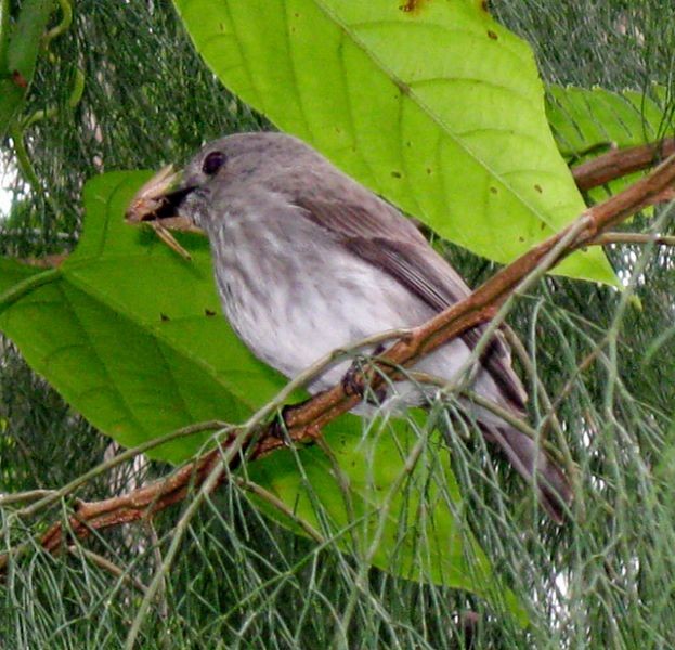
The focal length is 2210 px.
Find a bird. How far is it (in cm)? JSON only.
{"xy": [332, 275], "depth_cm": 55.7}
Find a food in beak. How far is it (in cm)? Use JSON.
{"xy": [161, 208], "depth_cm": 55.9}
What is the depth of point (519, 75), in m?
0.438
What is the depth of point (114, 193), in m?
0.520
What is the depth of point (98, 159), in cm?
58.3
